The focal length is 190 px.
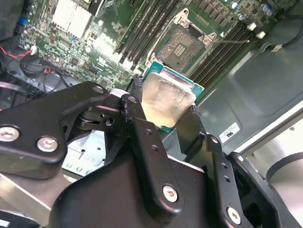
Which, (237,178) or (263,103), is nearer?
(237,178)

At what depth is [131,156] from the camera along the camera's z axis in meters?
0.08

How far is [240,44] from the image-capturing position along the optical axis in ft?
0.94

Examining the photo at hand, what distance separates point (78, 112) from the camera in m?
0.09

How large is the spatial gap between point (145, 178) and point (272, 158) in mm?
373

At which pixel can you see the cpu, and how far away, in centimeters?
[166,101], 14.6 centimeters

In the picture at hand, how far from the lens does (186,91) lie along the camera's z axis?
0.14 m

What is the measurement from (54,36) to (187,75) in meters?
0.22

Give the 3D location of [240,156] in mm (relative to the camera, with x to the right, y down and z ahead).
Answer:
(54, 26, 113)

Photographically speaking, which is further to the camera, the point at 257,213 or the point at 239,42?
the point at 239,42

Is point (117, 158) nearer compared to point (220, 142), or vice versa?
point (117, 158)

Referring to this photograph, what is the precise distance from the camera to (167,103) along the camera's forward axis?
147 mm

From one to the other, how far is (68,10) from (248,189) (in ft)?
0.97

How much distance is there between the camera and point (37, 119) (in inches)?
2.63

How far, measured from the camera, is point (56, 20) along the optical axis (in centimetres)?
26.8

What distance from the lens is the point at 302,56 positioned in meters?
0.21

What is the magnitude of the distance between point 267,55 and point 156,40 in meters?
0.16

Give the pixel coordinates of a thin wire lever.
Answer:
(232, 42)

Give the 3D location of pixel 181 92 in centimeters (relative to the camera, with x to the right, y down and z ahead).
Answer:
(2.3, -1.5, 14.1)
